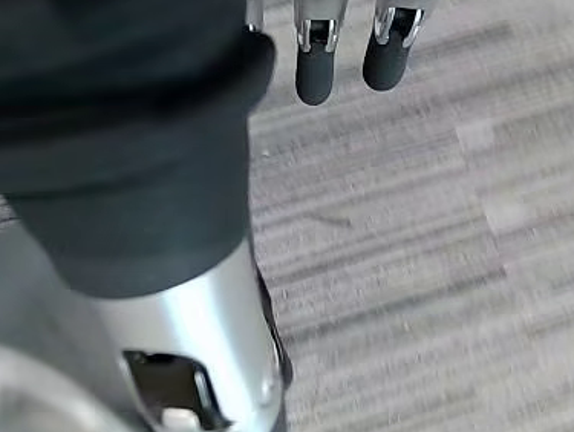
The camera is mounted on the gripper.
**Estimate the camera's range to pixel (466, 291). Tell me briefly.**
Roughly 54.5 centimetres.

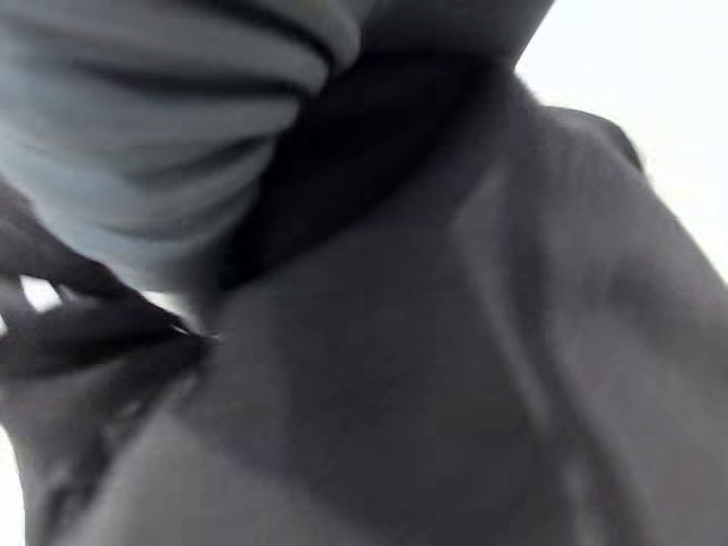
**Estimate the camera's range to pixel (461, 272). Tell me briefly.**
Roughly 6.8 centimetres.

